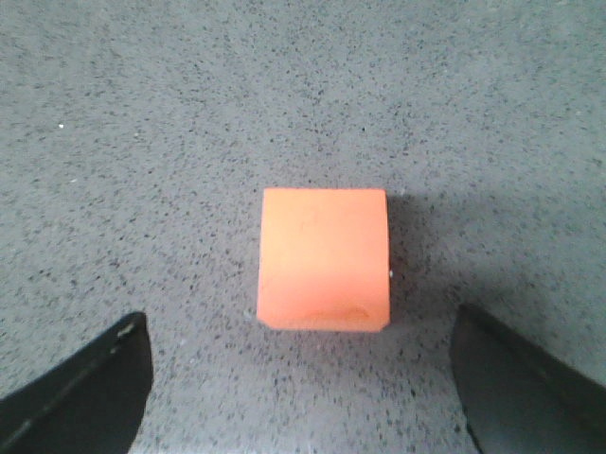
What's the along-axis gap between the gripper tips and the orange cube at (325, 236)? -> 10.5 cm
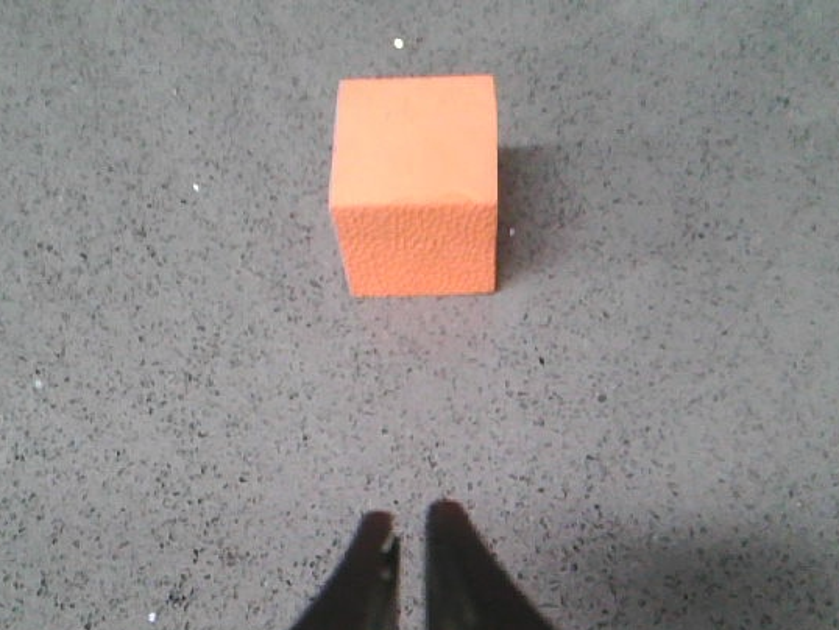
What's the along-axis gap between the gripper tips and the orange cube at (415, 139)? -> 19.2 cm
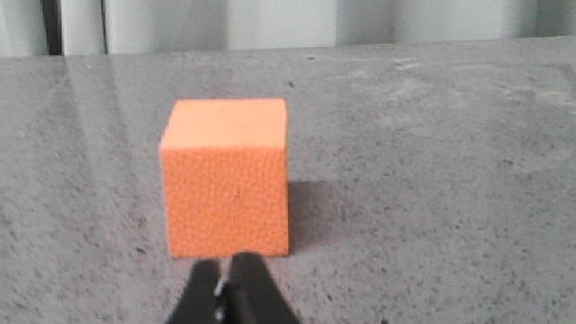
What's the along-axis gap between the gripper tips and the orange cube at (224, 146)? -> 19.0 cm
